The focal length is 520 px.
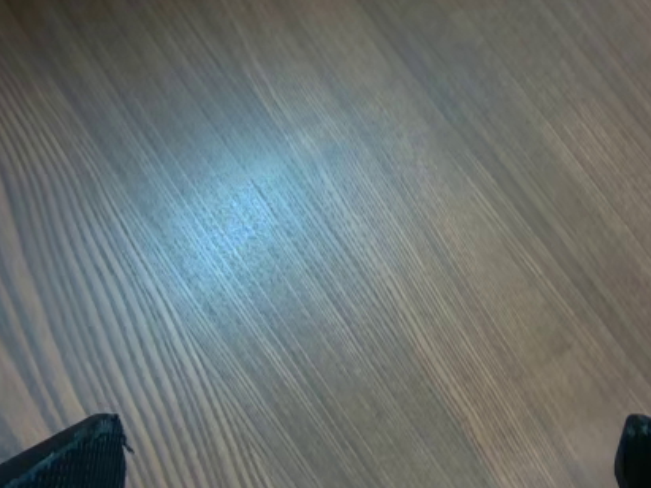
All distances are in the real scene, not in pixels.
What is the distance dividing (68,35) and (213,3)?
10.2 centimetres

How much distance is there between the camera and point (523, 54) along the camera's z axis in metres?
0.412

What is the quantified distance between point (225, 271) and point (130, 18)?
199 millimetres

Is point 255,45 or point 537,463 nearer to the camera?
point 537,463

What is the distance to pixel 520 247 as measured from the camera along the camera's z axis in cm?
36.6

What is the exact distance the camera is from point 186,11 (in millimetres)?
391

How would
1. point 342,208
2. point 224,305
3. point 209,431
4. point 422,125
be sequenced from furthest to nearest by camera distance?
point 422,125, point 342,208, point 224,305, point 209,431

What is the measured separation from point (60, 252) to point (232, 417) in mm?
148

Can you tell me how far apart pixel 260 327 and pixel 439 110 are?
209 mm

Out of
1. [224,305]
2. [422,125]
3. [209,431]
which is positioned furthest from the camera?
[422,125]

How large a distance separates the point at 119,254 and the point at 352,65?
0.213 m

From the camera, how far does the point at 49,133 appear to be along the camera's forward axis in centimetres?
35.6

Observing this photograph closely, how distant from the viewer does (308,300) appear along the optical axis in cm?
34.1

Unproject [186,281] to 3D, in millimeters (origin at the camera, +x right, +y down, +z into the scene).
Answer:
(-88, 24, 338)

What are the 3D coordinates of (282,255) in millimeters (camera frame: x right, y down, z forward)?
(-28, 8, 348)

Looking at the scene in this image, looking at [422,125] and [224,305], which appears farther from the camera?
[422,125]

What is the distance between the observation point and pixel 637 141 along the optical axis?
0.400 metres

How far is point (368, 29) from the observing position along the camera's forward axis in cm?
40.3

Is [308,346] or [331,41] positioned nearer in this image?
[308,346]

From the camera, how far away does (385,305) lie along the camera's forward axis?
345 mm

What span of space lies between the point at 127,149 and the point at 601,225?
0.347 meters

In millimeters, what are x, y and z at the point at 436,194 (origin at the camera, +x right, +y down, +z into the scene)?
(81, -36, 371)

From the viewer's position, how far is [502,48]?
1.350 ft
